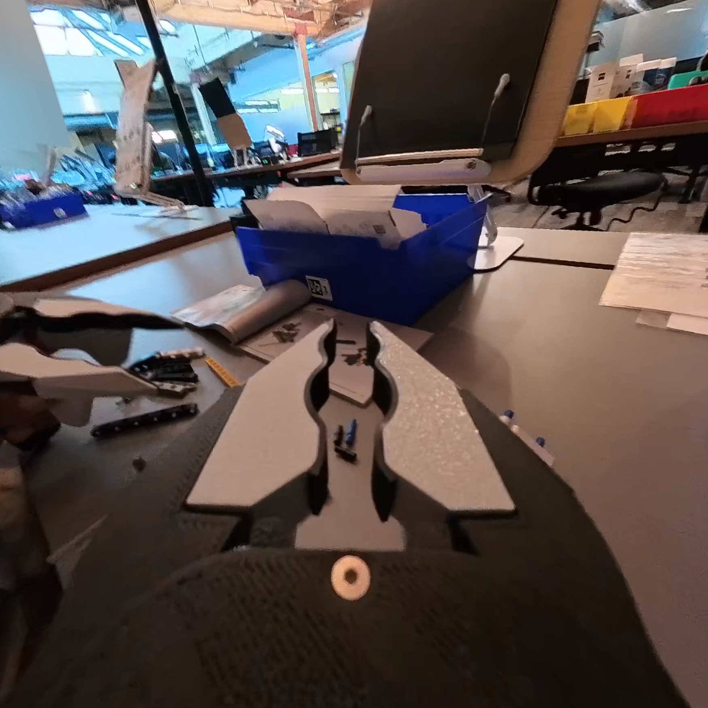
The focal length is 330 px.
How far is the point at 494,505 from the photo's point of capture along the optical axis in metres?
0.064

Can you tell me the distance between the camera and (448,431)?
0.263 ft

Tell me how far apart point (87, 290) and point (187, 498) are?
0.790 m

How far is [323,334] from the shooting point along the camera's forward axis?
4.71 inches

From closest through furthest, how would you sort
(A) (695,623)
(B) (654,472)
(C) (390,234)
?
(A) (695,623) → (B) (654,472) → (C) (390,234)

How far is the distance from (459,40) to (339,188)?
0.267 meters

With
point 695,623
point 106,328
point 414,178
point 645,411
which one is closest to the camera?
point 695,623

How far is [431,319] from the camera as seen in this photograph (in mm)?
380

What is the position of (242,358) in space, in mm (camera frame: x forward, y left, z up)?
(362, 123, -3)

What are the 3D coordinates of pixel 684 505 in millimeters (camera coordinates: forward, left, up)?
(177, -178, -81)

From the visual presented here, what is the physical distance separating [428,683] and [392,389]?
6.3 centimetres

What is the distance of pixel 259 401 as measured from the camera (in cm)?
8.9

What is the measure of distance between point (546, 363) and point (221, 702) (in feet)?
1.024

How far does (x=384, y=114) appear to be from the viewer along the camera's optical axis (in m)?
0.483

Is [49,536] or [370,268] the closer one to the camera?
[49,536]

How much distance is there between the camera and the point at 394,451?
0.247ft

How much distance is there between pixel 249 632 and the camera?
45 mm

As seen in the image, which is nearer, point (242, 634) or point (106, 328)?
point (242, 634)

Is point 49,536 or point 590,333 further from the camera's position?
point 590,333

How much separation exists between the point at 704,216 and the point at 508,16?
1.718 meters

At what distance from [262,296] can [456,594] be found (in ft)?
1.354

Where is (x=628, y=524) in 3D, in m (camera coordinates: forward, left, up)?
(0.173, -0.144, -0.089)

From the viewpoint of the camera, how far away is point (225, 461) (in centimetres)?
7.2
